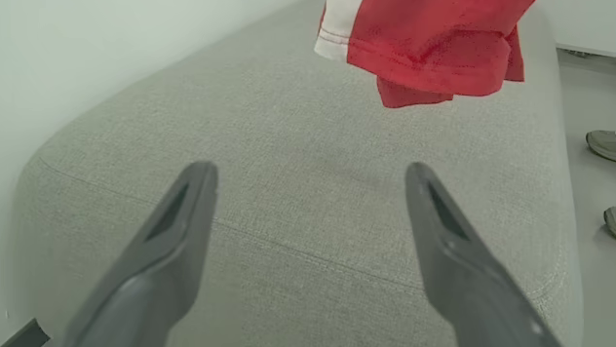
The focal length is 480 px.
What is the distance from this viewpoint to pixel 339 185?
0.42 m

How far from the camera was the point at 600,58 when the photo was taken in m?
1.64

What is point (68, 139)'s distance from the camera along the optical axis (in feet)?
1.56

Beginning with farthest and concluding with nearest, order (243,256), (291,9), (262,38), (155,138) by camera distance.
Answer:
(291,9) → (262,38) → (155,138) → (243,256)

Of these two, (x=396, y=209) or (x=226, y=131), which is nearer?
(x=396, y=209)

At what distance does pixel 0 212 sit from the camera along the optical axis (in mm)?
527

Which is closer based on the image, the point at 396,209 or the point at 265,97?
the point at 396,209

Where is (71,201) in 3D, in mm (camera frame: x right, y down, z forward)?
(-219, 26, 438)

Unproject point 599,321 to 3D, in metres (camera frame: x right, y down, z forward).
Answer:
(0.445, 0.225, 0.742)

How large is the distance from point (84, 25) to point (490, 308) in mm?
584

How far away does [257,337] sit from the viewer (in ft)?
1.33

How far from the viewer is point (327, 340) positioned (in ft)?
1.25

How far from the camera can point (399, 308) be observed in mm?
361

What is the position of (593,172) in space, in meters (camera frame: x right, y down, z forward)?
(0.645, -0.003, 1.075)

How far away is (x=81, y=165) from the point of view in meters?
0.45

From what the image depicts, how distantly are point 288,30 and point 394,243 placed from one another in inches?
16.92

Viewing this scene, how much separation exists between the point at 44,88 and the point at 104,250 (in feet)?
0.74

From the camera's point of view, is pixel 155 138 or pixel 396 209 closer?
pixel 396 209

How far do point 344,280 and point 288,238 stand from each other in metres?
0.06

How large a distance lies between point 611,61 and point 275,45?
4.943 ft

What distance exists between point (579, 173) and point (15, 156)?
3.527 ft

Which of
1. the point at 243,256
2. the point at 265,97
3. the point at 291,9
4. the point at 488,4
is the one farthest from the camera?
the point at 291,9

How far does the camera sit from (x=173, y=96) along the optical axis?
0.52m
